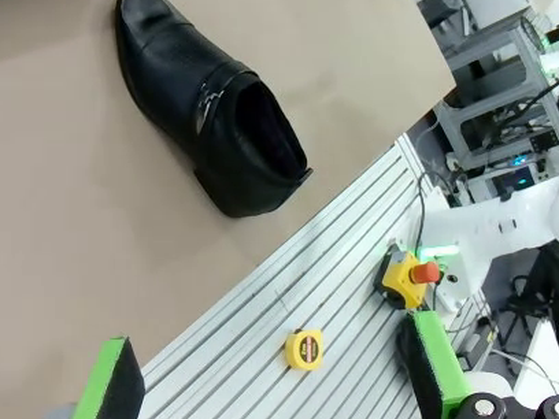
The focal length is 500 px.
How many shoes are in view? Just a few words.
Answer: Just one shoe.
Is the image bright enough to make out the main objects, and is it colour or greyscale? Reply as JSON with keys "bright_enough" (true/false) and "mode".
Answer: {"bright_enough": true, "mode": "colour"}
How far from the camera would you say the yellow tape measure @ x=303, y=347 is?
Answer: ~71.0cm
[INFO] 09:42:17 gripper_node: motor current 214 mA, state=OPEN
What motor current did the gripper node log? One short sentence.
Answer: The gripper node logged a motor current of 214 mA.
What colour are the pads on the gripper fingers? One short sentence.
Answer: The gripper finger pads are bright green.
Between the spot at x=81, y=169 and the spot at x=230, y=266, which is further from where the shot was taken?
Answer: the spot at x=230, y=266
